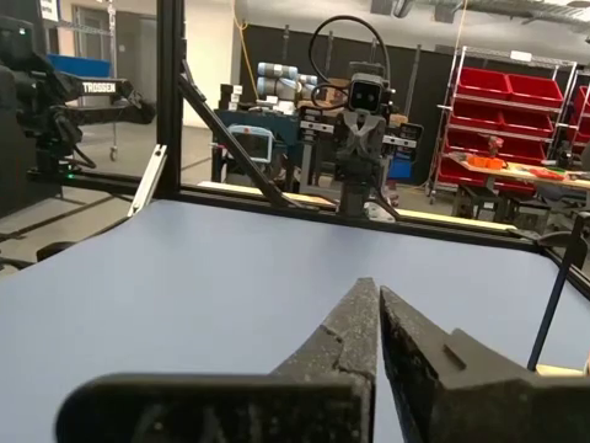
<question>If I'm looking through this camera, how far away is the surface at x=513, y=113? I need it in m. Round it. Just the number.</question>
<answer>3.56</answer>
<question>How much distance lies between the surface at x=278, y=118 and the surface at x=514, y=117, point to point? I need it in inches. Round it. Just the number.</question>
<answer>92</answer>
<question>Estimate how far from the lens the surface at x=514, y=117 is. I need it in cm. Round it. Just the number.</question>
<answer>356</answer>
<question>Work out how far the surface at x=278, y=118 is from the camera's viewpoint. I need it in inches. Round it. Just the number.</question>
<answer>107</answer>
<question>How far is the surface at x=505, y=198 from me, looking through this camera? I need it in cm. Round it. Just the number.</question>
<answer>273</answer>
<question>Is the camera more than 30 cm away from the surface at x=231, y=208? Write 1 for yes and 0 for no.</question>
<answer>1</answer>
